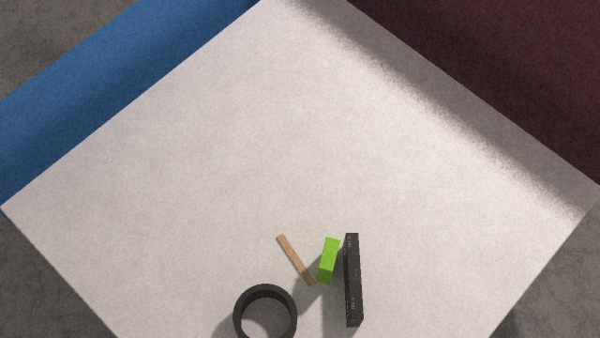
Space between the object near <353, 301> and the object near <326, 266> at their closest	10 millimetres
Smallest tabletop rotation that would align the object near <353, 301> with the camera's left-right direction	89 deg
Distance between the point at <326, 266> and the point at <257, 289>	109 millimetres
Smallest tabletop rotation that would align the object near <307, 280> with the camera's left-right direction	57 deg
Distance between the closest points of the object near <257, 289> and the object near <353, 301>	75 millimetres
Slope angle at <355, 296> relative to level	0 deg
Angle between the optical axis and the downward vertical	26 deg
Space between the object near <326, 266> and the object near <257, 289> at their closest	53 millimetres
